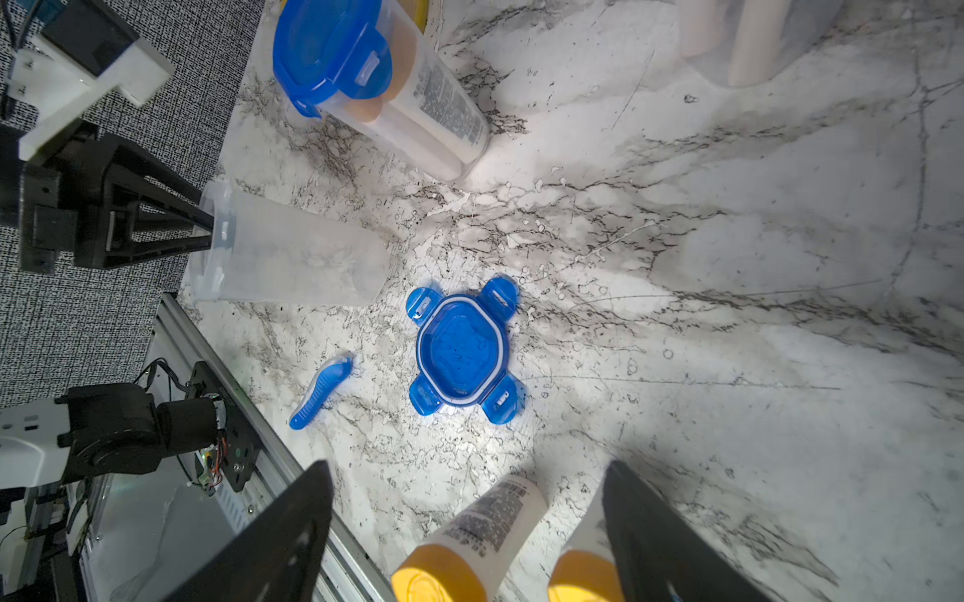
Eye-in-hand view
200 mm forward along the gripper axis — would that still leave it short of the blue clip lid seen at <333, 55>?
No
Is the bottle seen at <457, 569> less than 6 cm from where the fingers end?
No
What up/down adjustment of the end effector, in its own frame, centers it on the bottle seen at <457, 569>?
Down 84 mm
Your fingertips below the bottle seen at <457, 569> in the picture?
No
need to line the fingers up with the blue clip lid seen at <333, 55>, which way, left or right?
Left
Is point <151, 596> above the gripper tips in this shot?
No
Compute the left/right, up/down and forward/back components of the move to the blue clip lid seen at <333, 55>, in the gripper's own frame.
Left 74 mm; up 113 mm; forward 148 mm
